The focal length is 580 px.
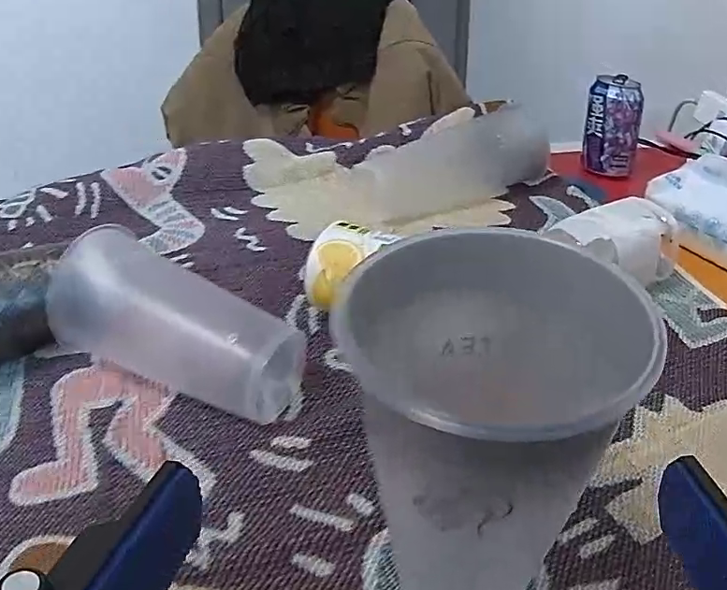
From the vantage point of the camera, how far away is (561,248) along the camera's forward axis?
167 millimetres

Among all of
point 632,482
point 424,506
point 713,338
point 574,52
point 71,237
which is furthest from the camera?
point 574,52

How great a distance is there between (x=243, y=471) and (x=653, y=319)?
221 mm

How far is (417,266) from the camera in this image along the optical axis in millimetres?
174

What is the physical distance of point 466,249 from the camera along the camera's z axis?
0.176m

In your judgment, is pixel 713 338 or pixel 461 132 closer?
pixel 713 338

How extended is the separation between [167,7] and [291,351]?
5.216 feet

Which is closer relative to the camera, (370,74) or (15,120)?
(370,74)

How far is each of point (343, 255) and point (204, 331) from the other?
9.9cm

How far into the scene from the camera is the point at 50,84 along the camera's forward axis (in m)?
1.500

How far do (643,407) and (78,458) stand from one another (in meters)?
0.330

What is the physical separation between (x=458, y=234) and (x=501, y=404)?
0.061 m

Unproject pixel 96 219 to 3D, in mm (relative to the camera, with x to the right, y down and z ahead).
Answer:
(-265, -75, 524)

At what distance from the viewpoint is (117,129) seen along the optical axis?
1.655m

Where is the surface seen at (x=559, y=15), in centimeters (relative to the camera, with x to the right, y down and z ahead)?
(50.4, -75.3, 134.3)

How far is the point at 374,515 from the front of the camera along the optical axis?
259mm

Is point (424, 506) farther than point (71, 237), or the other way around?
point (71, 237)

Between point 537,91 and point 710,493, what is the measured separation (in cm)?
162.9

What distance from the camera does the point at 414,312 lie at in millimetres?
177

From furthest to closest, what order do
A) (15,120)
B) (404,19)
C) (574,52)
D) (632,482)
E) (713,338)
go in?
1. (15,120)
2. (574,52)
3. (404,19)
4. (713,338)
5. (632,482)

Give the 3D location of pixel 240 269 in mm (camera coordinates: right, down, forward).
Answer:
(-98, -20, 454)

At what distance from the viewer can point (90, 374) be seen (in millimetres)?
349

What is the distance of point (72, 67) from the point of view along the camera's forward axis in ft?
4.918
